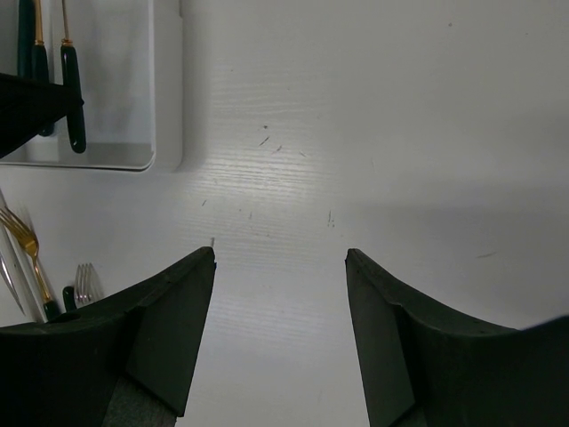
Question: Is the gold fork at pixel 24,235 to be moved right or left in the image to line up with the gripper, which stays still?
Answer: Right

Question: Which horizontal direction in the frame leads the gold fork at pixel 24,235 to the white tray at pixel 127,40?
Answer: Right

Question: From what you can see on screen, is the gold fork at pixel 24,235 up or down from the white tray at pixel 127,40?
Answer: Down

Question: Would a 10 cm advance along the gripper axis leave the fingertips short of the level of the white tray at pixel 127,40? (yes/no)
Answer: Yes

